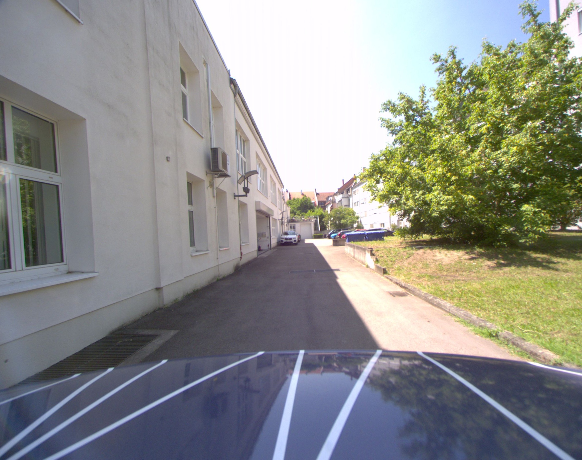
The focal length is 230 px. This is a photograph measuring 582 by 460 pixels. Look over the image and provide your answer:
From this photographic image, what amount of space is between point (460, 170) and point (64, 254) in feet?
29.8

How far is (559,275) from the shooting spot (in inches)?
195

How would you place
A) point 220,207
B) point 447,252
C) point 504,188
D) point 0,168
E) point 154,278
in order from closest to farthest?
point 0,168, point 154,278, point 504,188, point 447,252, point 220,207

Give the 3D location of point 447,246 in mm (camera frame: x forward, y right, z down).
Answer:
(9615, 6841, 725)

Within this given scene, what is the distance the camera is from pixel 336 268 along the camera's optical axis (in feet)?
33.9

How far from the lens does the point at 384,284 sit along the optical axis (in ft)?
23.1

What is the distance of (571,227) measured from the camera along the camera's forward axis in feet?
39.9

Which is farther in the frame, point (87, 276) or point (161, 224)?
point (161, 224)

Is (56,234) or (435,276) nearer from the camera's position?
(56,234)

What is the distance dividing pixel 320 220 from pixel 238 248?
52.3 meters

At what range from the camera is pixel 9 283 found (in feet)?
9.52

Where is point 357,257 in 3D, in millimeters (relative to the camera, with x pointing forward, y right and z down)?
(11086, 3310, 1366)

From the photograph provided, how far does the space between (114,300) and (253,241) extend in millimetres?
10461

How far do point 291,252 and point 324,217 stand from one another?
1745 inches

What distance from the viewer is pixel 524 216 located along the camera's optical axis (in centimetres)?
656

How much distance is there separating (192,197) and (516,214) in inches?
440

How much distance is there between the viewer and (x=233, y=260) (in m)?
9.94

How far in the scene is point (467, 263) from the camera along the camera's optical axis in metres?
6.58

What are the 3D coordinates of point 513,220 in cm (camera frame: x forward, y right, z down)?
(724, 741, -33)

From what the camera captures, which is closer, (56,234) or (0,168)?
(0,168)

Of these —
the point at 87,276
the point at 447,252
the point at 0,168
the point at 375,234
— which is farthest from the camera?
the point at 375,234

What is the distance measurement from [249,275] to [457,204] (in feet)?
25.6

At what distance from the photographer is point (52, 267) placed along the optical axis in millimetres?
3355
